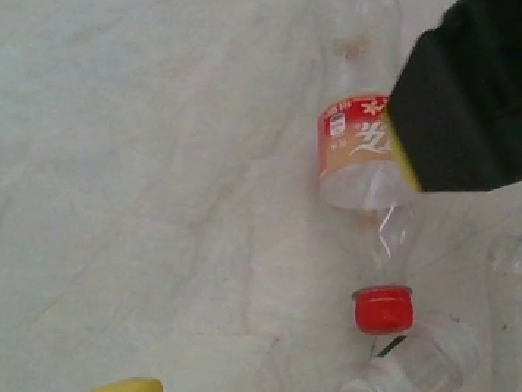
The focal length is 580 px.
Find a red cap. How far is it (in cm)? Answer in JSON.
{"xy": [384, 307], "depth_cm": 29.3}
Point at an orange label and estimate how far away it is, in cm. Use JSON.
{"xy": [351, 126], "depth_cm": 32.1}
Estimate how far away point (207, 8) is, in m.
0.422
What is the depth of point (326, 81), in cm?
40.8
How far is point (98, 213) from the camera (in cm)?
33.5
